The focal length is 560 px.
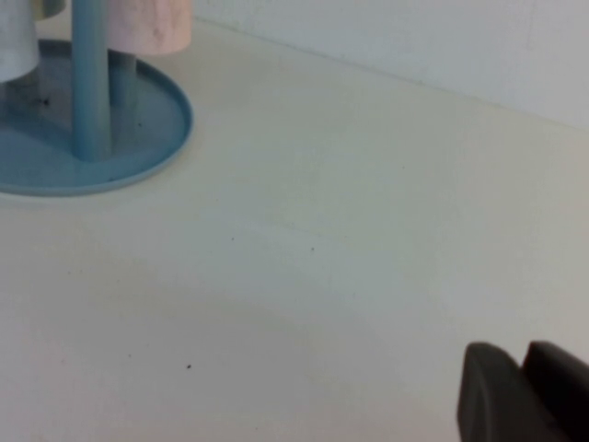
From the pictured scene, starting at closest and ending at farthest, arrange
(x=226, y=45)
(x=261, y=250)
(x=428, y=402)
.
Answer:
(x=428, y=402), (x=261, y=250), (x=226, y=45)

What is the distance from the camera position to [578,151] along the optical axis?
0.573 m

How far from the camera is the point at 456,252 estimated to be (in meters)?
0.413

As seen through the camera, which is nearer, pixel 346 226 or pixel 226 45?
pixel 346 226

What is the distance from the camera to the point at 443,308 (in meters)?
0.368

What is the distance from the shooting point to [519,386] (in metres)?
0.095

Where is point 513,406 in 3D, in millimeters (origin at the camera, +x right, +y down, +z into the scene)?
(35, 28, 89)

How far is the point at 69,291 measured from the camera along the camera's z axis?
0.308m

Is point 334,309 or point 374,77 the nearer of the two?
point 334,309

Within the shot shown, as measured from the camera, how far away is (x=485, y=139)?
1.794ft

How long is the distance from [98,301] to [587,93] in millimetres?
525

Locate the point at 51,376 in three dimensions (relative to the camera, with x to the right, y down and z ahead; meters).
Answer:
(-0.116, 0.069, 0.270)

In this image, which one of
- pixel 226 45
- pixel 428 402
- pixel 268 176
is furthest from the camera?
pixel 226 45

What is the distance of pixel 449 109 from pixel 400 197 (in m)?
0.180

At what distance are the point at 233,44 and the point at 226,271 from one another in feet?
1.060

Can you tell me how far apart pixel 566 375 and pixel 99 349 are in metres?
0.240

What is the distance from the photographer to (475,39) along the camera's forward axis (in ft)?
1.887

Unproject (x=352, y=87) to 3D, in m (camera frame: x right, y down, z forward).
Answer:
(0.061, -0.149, 0.570)

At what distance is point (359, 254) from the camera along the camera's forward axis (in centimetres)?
38.8

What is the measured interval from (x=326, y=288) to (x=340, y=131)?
0.194 metres

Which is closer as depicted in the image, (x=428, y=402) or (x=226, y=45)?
(x=428, y=402)

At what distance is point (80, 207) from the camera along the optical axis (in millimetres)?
359

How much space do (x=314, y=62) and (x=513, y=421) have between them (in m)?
0.551
